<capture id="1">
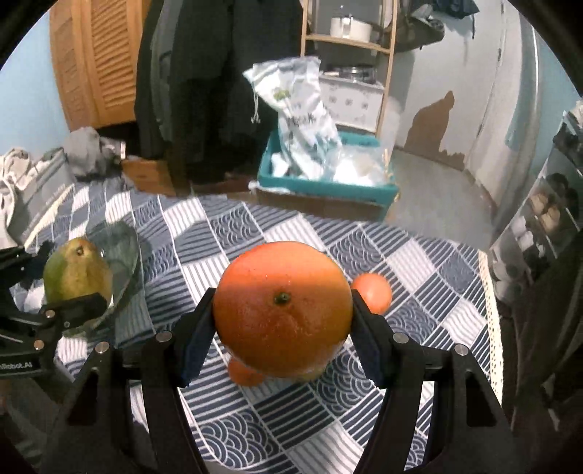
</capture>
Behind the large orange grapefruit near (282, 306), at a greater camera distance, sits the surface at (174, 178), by 79.7 cm.
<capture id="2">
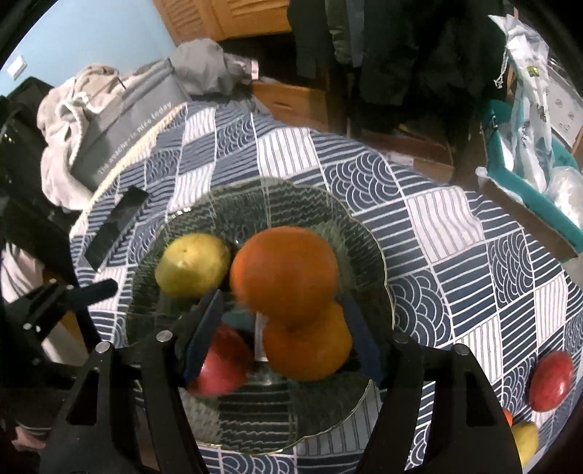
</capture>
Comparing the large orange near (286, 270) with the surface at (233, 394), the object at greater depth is the surface at (233, 394).
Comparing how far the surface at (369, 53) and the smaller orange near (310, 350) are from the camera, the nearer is the smaller orange near (310, 350).
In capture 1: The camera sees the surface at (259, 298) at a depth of 8.4 cm.
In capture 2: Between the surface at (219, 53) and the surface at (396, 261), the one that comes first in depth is the surface at (396, 261).
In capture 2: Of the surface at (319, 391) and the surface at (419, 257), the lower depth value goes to the surface at (319, 391).
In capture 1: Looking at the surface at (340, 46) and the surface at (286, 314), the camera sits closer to the surface at (286, 314).
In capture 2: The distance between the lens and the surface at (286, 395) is 15.8 cm.
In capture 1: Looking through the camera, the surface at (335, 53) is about 68.5 cm away.
